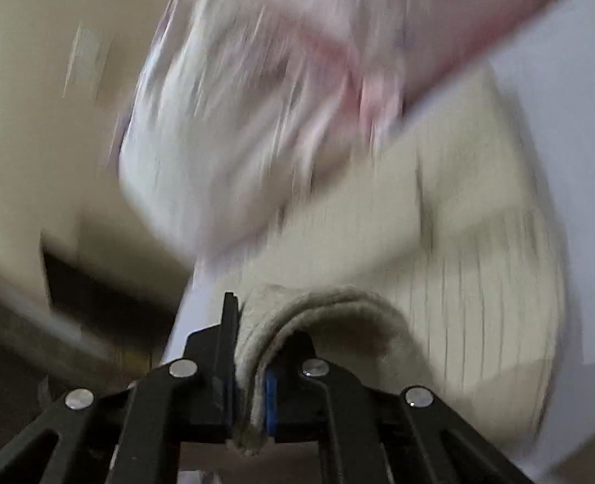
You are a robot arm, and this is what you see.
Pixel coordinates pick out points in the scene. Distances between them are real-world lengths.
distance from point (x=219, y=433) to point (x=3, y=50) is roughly 88.8 cm
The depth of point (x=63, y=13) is 41.3 cm.
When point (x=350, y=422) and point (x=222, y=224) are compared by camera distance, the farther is point (x=222, y=224).
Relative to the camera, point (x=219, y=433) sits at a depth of 6.7 cm.
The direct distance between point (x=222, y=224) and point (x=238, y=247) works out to 5.3 cm.
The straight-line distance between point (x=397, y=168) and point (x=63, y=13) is 64.7 cm.
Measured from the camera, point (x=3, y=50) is 45.4 cm away.
